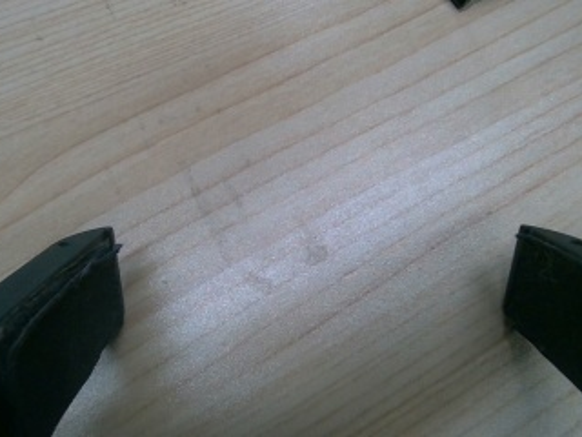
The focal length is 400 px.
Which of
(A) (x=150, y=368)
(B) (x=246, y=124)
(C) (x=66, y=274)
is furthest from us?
(B) (x=246, y=124)

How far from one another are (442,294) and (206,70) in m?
0.09

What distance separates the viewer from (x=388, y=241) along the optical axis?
107 mm

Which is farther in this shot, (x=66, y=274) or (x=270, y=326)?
(x=270, y=326)

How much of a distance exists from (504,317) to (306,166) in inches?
2.55

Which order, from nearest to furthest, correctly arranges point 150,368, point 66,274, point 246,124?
1. point 66,274
2. point 150,368
3. point 246,124

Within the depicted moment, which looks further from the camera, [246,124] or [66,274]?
[246,124]

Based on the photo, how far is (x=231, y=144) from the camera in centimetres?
11.4

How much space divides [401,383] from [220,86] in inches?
3.80

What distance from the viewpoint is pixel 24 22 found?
0.12m

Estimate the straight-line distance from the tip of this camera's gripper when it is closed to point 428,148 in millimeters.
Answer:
45

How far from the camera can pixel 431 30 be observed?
129 millimetres

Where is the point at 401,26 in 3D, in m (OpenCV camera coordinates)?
(0.035, -0.062, 0.129)

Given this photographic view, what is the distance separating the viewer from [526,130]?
0.12m

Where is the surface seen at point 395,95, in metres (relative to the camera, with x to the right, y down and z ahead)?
(0.032, -0.037, 0.121)

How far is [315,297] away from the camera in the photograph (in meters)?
0.10

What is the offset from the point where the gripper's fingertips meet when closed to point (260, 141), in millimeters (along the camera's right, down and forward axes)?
(-13, -30, 1)

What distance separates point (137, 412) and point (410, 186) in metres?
0.09

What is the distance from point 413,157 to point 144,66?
8.7 cm

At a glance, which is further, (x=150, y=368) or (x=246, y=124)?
(x=246, y=124)

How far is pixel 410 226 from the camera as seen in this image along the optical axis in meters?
0.11

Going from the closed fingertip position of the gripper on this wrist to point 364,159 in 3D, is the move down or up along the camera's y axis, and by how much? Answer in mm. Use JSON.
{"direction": "up", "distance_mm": 24}

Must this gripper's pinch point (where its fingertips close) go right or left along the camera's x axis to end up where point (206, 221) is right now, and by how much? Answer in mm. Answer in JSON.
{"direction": "left", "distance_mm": 27}

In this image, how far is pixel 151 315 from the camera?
99mm

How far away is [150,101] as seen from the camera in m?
0.12

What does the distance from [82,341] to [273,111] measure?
3.12 inches

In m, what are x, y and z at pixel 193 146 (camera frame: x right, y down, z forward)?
(-0.028, -0.021, 0.114)
